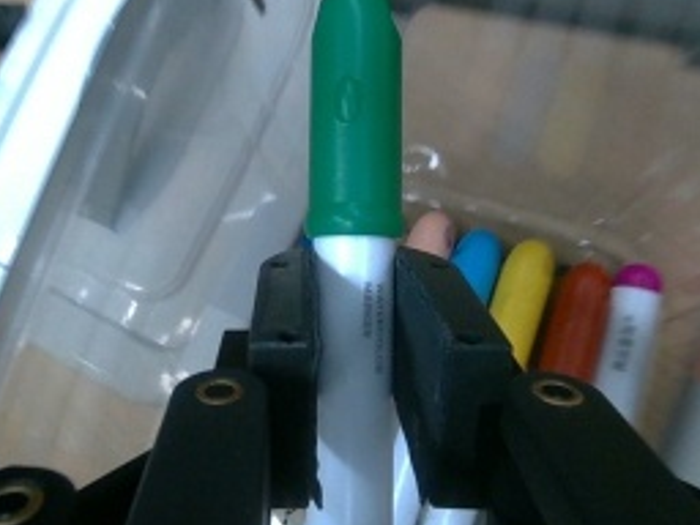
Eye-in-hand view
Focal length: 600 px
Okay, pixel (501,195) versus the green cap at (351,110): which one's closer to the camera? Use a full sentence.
Comparing pixel (501,195) with the green cap at (351,110), the nearer to the camera is the green cap at (351,110).

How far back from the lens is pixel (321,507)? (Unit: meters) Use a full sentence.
From the viewpoint of this photo, pixel (321,507) is 0.095 m away.

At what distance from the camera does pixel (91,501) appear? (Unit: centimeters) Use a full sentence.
Pixel (91,501) has a depth from the camera of 6.3 cm.

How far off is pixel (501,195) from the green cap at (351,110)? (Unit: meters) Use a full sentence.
In the real scene, the green cap at (351,110) and pixel (501,195) are separated by 0.146 m, point to point.

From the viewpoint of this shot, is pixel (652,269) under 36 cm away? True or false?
true

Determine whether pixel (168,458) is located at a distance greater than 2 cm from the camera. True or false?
true

